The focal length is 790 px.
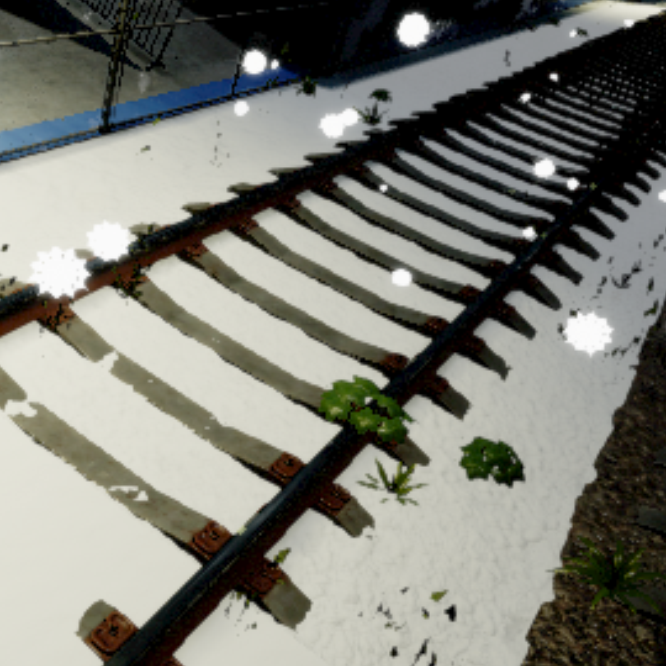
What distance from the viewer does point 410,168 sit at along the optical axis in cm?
931

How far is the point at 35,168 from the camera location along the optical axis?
6.91 m

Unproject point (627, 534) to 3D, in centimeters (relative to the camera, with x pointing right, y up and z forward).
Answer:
(170, -122, 529)

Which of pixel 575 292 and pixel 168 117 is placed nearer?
pixel 575 292

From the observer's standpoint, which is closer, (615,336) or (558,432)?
(558,432)

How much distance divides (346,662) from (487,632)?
894 mm

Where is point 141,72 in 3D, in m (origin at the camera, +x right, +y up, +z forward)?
(-2.48, 3.35, 9.91)

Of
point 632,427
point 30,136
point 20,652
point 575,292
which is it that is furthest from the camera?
point 575,292

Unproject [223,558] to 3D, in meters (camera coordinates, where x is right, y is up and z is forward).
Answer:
(-0.51, -1.03, 3.57)

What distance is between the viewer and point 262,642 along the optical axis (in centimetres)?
351

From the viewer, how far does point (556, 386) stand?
6462mm

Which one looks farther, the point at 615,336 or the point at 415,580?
the point at 615,336

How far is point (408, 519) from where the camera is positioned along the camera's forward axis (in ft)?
15.1

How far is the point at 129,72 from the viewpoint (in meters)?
9.78

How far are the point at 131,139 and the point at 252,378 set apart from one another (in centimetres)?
407

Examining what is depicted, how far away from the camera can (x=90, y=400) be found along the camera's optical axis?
14.6 ft

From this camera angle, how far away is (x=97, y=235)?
9.99 ft

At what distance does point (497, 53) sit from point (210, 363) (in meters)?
13.9

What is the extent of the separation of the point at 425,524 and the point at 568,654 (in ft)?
2.98

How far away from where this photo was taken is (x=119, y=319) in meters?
5.21

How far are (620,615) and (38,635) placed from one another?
3108mm

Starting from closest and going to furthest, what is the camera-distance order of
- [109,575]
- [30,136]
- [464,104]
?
[109,575] → [30,136] → [464,104]

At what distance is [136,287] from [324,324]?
56.5 inches
